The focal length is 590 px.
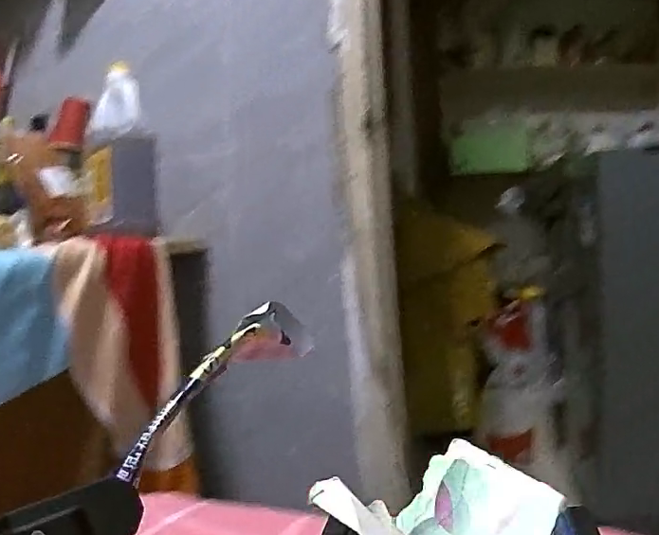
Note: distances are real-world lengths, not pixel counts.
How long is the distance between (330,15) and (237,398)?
0.564m

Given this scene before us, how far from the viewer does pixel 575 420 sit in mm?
1326

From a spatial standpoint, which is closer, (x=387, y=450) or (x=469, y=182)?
(x=387, y=450)

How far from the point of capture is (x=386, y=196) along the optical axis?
81.7 centimetres

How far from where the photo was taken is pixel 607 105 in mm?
1797

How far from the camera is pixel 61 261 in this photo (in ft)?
1.808

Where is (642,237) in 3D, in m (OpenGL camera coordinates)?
(0.570, 0.073, -0.969)

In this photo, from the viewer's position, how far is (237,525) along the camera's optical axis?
443mm

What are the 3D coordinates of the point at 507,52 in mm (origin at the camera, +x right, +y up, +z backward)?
(582, 776, -1889)

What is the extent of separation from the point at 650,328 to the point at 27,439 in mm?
1021

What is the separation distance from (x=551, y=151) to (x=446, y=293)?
61.6 cm

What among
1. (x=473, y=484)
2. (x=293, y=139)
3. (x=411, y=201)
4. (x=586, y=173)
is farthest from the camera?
(x=411, y=201)

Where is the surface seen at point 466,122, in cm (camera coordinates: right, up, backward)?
(44.9, 51.0, -193.7)

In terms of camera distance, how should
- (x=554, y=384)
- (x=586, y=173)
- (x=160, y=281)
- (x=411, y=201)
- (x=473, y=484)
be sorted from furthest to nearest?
(x=411, y=201), (x=554, y=384), (x=586, y=173), (x=160, y=281), (x=473, y=484)

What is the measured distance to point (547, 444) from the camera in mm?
1566

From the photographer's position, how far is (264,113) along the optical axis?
2.634 feet

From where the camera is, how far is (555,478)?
1420mm

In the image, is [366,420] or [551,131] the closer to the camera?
[366,420]

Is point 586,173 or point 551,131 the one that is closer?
point 586,173

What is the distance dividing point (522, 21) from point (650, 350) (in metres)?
1.379

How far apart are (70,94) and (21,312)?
22.35 inches

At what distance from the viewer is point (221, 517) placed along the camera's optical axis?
45.7 cm

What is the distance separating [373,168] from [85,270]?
0.397m
